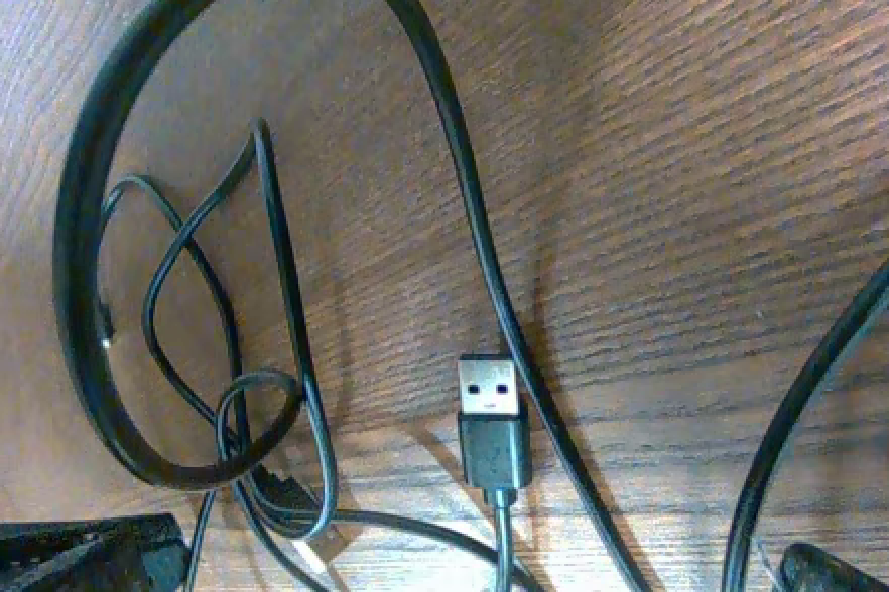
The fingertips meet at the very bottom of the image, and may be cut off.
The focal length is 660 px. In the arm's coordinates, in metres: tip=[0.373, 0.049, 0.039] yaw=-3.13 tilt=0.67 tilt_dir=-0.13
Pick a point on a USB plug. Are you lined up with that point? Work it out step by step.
USB plug: at (492, 425)
Spot straight below the gripper: (616, 442)
Offset right in the image ≈ -0.026 m
Offset up in the image ≈ -0.002 m
Image right, in the arm's axes = (cos(yaw), sin(yaw)) = (cos(-3.13), sin(-3.13)) = (-1.000, -0.012)
Image up, in the arm's axes = (-sin(yaw), cos(yaw)) = (0.012, -1.000)
Move = offset right × image right + offset up × image up = -0.026 × (-1.000, -0.012) + (-0.002) × (0.012, -1.000) = (0.026, 0.002) m
New position = tip + move = (0.373, 0.049) + (0.026, 0.002) = (0.399, 0.051) m
Distance to move = √(0.026² + 0.002²) = 0.026 m
Lined up (within 0.02 m)? 0.026 ≥ 0.02, so no
